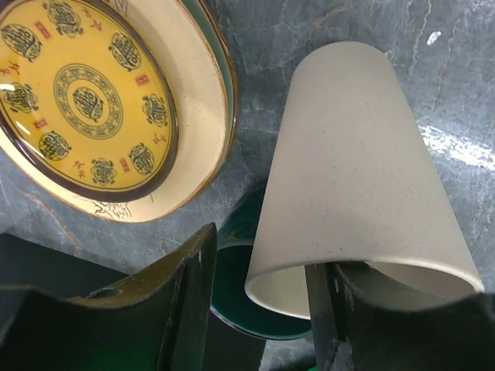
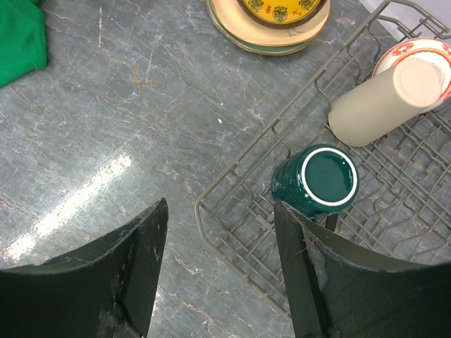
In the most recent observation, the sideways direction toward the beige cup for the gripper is right.
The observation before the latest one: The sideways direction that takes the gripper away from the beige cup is left.
